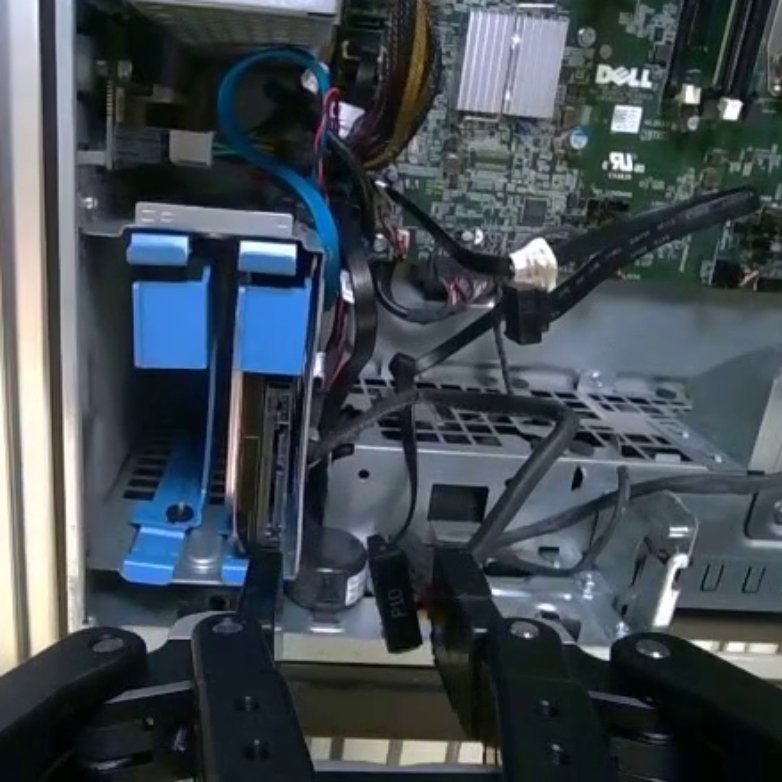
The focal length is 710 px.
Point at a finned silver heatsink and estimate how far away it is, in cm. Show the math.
Pixel: (513, 50)
Edges: (504, 113), (519, 13)
Apparent size = √((519 − 504)² + (113 − 13)²) = 101 px
True size ≈ 4.1 cm
Distance = focal length × true size ÷ apparent size = 710 × 4.1 ÷ 101 = 28.8 cm
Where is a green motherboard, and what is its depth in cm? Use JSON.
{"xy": [620, 150], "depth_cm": 32.5}
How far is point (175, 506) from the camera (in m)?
0.260
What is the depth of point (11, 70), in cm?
32.4
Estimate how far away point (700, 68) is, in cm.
29.6
